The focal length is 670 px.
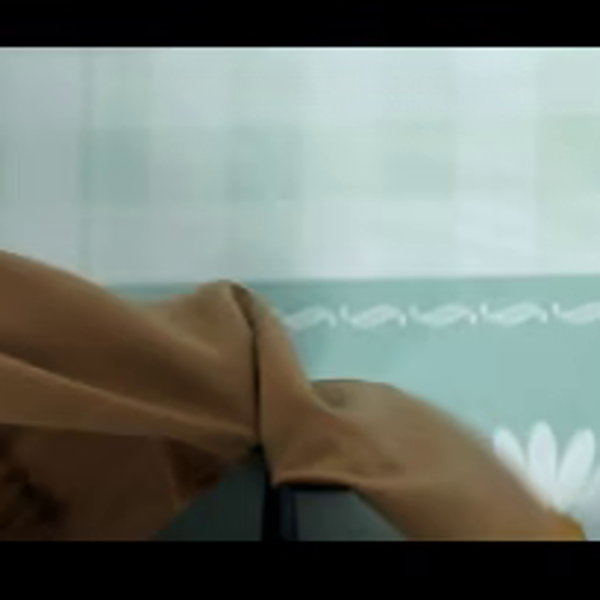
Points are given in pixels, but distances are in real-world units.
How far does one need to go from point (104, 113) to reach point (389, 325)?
0.195m

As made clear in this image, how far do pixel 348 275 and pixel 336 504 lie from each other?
22.3 cm

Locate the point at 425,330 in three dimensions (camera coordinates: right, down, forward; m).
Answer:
(0.066, 0.016, 0.358)

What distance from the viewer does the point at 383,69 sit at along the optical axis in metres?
0.373

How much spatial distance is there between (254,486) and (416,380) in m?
0.209

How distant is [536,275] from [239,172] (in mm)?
167

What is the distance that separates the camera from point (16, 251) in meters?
0.368

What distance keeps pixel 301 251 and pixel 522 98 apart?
5.59 inches

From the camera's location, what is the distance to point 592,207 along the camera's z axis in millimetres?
363

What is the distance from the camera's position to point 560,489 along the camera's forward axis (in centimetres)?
34.9

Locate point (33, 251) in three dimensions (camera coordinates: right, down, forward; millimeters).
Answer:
(-147, -27, 368)

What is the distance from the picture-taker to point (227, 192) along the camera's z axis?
14.49 inches

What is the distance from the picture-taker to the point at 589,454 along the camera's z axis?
35.0cm

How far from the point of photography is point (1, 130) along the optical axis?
14.70 inches

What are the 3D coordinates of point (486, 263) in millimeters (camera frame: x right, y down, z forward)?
(98, -19, 362)

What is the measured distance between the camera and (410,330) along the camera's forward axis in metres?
0.359

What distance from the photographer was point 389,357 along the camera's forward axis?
1.172 ft

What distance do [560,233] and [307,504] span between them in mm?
265
